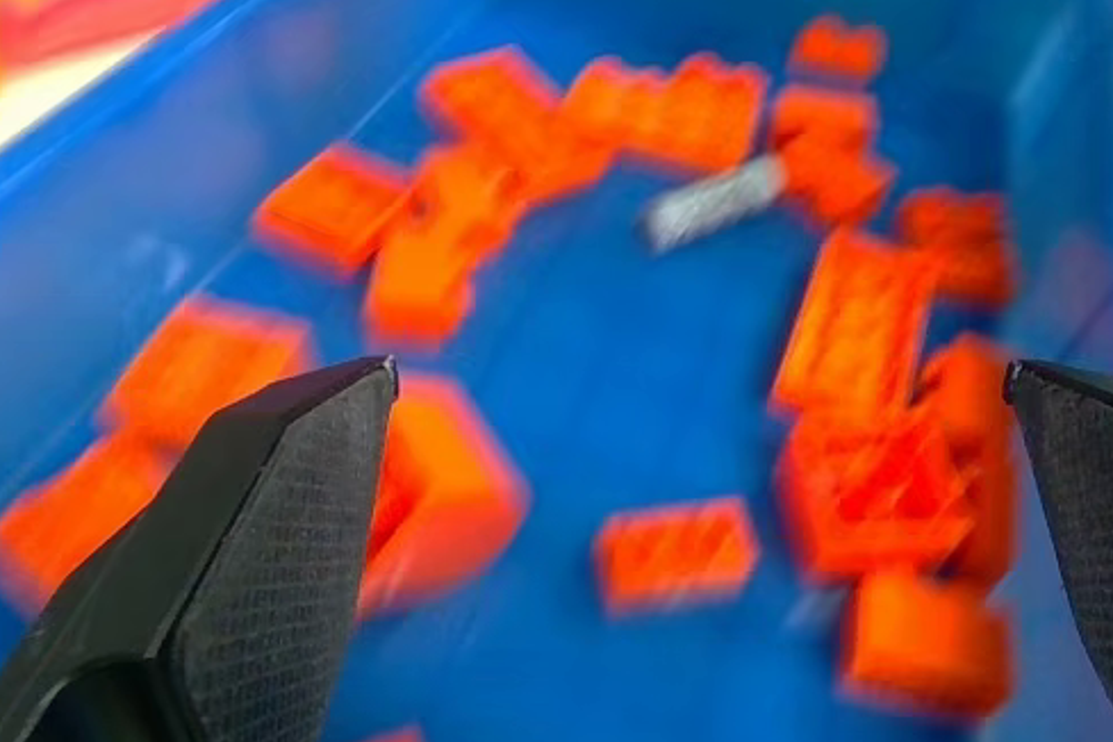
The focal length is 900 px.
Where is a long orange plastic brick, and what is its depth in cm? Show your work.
Position in the image: (690, 554)
Opposite edges: (599, 567), (757, 543)
Apparent size = sqrt((757 - 599)^2 + (567 - 543)^2) = 160 px
True size: about 3.5 cm
Distance = focal length * true size / apparent size = 900 * 3.5 / 160 = 19.7 cm
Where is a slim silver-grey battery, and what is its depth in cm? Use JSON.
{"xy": [683, 215], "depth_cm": 25.1}
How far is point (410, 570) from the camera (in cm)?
17.3
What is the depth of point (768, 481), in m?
0.211
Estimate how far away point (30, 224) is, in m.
0.176
